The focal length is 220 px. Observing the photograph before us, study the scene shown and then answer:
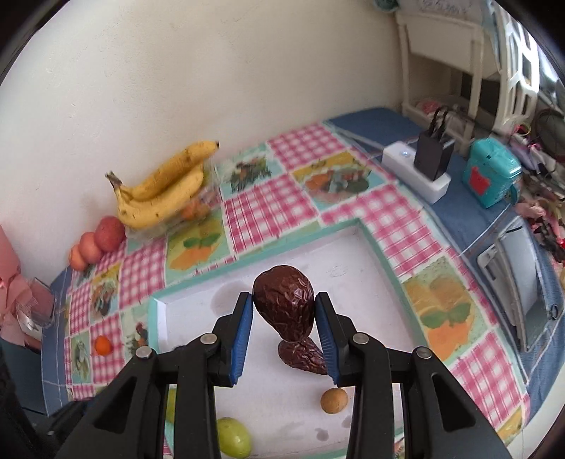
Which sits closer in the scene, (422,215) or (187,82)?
(422,215)

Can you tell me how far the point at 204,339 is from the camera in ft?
0.248

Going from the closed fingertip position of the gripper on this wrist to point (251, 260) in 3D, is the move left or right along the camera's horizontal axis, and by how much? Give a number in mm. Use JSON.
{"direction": "left", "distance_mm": 35}

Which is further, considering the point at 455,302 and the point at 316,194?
the point at 316,194

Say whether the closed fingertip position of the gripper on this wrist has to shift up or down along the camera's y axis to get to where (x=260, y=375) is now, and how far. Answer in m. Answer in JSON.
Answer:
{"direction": "down", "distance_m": 0.099}

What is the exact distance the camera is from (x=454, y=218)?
8.81 inches

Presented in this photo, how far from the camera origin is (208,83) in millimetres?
296

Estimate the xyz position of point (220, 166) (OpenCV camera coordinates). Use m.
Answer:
(-0.124, -0.155, 0.411)

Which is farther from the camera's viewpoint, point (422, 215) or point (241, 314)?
point (422, 215)

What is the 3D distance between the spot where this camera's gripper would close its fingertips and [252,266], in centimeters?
12.5

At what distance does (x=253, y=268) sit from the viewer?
25.1cm

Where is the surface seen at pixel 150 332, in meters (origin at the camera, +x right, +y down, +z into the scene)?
(-0.163, 0.112, 0.218)

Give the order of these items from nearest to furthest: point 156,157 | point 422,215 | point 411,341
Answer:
point 411,341, point 422,215, point 156,157

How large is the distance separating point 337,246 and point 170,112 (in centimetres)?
37.1

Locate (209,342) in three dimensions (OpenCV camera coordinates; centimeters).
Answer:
(-2.8, 3.9, 7.4)

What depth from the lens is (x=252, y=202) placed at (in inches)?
12.79

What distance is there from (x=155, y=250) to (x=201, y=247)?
4.23 inches

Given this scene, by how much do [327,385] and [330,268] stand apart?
125 mm

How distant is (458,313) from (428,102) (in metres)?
0.485

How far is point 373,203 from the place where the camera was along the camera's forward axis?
262 millimetres

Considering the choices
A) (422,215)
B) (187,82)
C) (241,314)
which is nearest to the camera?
(241,314)

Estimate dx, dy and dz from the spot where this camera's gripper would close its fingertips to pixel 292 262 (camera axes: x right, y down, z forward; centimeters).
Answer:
(1.2, -1.3, 12.1)

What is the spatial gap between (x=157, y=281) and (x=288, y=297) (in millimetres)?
262

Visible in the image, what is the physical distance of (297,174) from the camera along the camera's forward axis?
1.116 feet

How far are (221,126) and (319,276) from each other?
0.337m

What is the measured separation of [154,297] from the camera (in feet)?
0.811

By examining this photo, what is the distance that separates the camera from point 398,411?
5.39 inches
